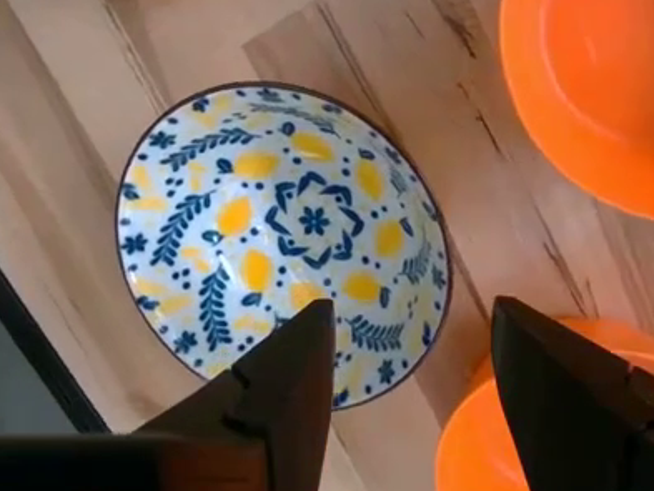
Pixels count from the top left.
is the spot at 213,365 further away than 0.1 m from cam yes
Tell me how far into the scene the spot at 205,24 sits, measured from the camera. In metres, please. 0.223 m, roughly.
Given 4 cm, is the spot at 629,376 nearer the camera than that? no
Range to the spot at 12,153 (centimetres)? 27.5 cm or so.
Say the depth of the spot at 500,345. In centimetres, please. The camera is 9.6 cm from the spot at 500,345.
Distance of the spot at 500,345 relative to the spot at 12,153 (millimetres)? That's roughly 265 mm.
